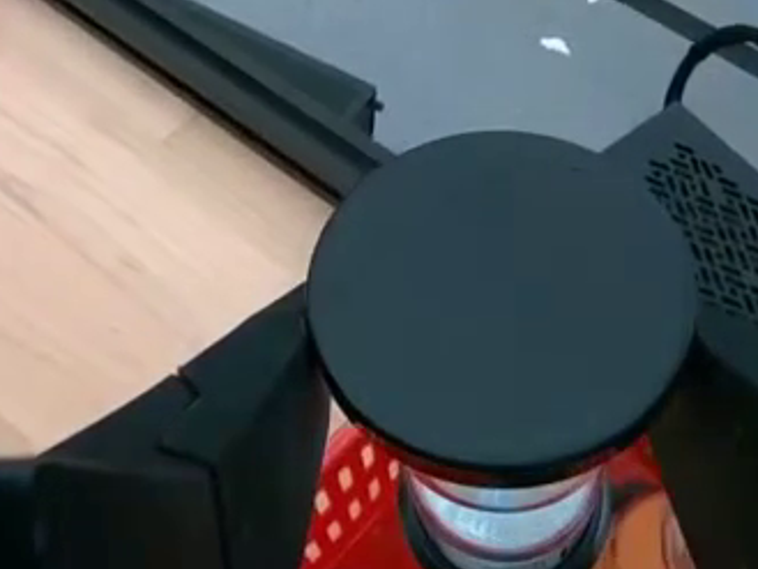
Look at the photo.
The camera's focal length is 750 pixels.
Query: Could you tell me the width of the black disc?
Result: 4.2 cm
